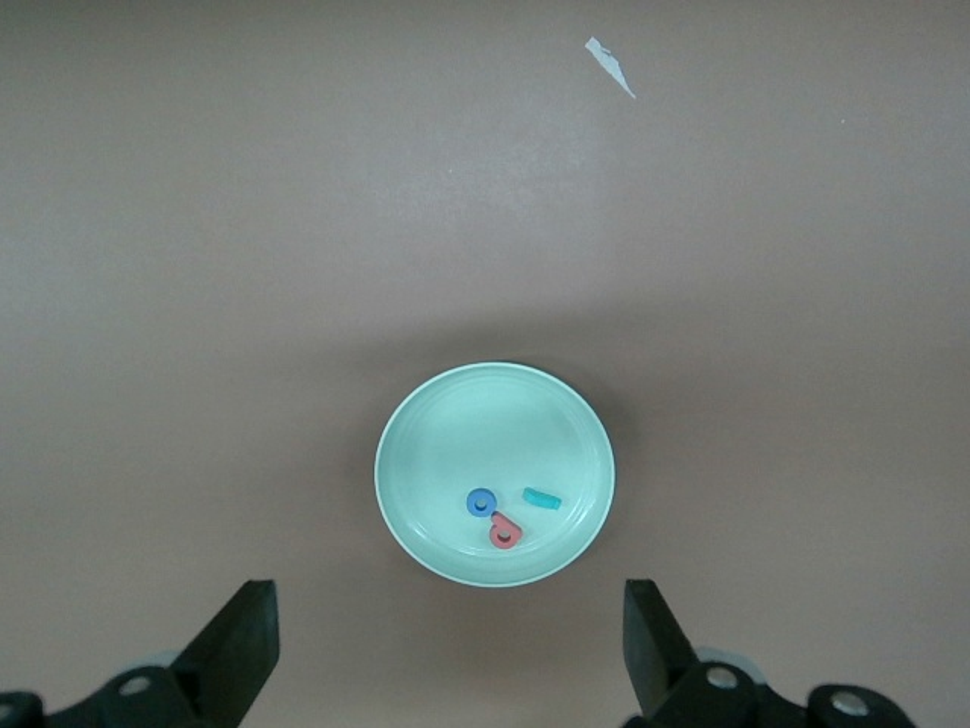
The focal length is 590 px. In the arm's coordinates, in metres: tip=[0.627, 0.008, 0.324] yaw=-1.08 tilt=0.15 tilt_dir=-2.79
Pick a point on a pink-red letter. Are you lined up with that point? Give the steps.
Pink-red letter: pixel (505, 531)
Going straight down, the gripper lands at: (485, 350)
Gap right in the image: about 0.015 m
Gap up in the image: about -0.158 m
Image right, in the arm's axes = (cos(yaw), sin(yaw)) = (cos(-1.08), sin(-1.08)) = (0.471, -0.882)
Image up, in the arm's axes = (-sin(yaw), cos(yaw)) = (0.882, 0.471)
Move = gap right * image right + gap up * image up = 0.015 * (0.471, -0.882) + (-0.158) * (0.882, 0.471) = (-0.132, -0.088) m
Goal = tip + move = (0.627, 0.008) + (-0.132, -0.088) = (0.495, -0.080) m
Distance to move = sqrt((-0.132)^2 + (-0.088)^2) = 0.159 m
Lined up (within 0.02 m)? 0.159 >= 0.02, so no
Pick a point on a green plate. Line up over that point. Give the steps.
Green plate: pixel (487, 423)
Going straight down, the gripper lands at: (485, 350)
Gap right in the image: about 0.001 m
Gap up in the image: about -0.062 m
Image right, in the arm's axes = (cos(yaw), sin(yaw)) = (cos(-1.08), sin(-1.08)) = (0.471, -0.882)
Image up, in the arm's axes = (-sin(yaw), cos(yaw)) = (0.882, 0.471)
Move = gap right * image right + gap up * image up = 0.001 * (0.471, -0.882) + (-0.062) * (0.882, 0.471) = (-0.054, -0.030) m
Goal = tip + move = (0.627, 0.008) + (-0.054, -0.030) = (0.573, -0.022) m
Distance to move = sqrt((-0.054)^2 + (-0.030)^2) = 0.062 m
Lined up already (within 0.02 m)? 0.062 >= 0.02, so no
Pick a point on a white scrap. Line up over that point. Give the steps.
White scrap: pixel (610, 64)
Going straight down, the gripper lands at: (485, 350)
Gap right in the image: about 0.098 m
Gap up in the image: about 0.217 m
Image right, in the arm's axes = (cos(yaw), sin(yaw)) = (cos(-1.08), sin(-1.08)) = (0.471, -0.882)
Image up, in the arm's axes = (-sin(yaw), cos(yaw)) = (0.882, 0.471)
Move = gap right * image right + gap up * image up = 0.098 * (0.471, -0.882) + 0.217 * (0.882, 0.471) = (0.238, 0.016) m
Goal = tip + move = (0.627, 0.008) + (0.238, 0.016) = (0.865, 0.024) m
Distance to move = sqrt(0.238^2 + 0.016^2) = 0.239 m
Lined up already (within 0.02 m)? 0.239 >= 0.02, so no
